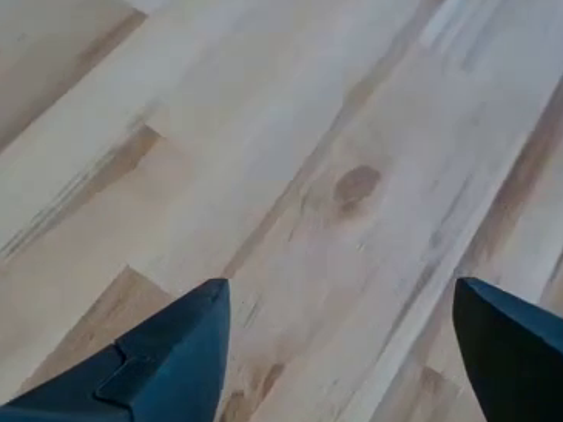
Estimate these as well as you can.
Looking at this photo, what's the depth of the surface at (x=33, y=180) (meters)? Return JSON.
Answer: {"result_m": 0.252}
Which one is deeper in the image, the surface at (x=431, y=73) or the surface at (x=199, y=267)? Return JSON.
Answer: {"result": "surface at (x=431, y=73)"}
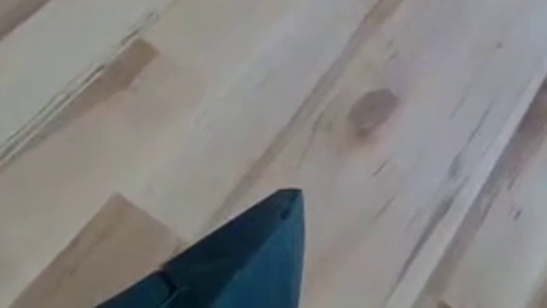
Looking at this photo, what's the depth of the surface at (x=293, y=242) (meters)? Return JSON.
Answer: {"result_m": 0.097}
